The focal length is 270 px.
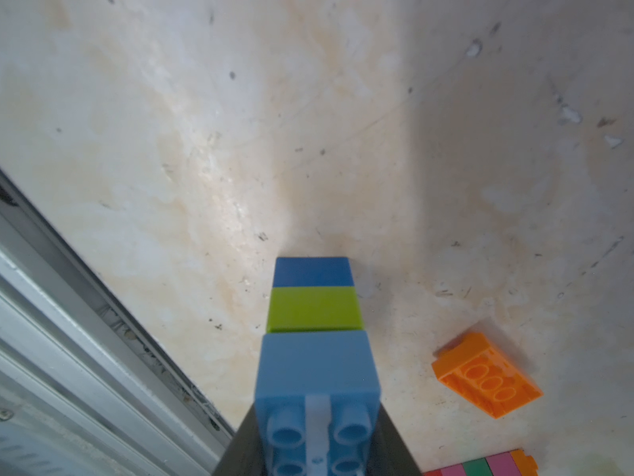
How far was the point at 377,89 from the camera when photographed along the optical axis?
86mm

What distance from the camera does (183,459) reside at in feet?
0.621

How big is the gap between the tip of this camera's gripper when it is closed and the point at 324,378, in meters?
0.034

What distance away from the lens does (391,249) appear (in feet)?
0.375

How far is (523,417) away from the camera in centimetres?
18.7

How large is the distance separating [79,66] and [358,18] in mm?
81

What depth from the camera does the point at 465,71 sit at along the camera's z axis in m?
0.085

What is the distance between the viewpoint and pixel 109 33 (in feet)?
0.253

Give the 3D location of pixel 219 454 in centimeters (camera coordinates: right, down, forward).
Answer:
(-7.2, 14.9, 19.0)

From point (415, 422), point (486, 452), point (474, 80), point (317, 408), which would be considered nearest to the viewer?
point (317, 408)

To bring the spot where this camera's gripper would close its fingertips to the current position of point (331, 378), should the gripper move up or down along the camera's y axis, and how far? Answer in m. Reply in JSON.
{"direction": "up", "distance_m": 0.022}

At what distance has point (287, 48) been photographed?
0.263 feet

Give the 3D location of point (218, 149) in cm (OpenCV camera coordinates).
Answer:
(-3.3, -2.8, 9.3)

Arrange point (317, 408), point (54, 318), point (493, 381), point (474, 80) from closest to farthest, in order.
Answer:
1. point (317, 408)
2. point (474, 80)
3. point (54, 318)
4. point (493, 381)

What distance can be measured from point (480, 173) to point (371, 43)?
57 mm

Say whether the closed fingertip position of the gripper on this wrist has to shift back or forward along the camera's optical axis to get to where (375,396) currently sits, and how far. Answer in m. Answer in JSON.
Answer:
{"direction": "back", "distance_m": 0.028}

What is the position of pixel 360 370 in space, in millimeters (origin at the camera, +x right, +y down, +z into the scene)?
(12, 33, 68)

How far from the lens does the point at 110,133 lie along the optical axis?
8.9 cm

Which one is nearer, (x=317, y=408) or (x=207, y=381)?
(x=317, y=408)

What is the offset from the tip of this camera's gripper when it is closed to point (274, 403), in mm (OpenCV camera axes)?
(-12, -18, -28)

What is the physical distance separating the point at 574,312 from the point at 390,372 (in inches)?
3.99

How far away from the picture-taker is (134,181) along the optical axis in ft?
0.317

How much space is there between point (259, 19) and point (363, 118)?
3.9 centimetres

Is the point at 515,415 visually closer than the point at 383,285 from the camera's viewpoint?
No

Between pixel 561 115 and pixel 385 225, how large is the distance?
66mm

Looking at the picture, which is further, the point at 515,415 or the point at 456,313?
the point at 515,415
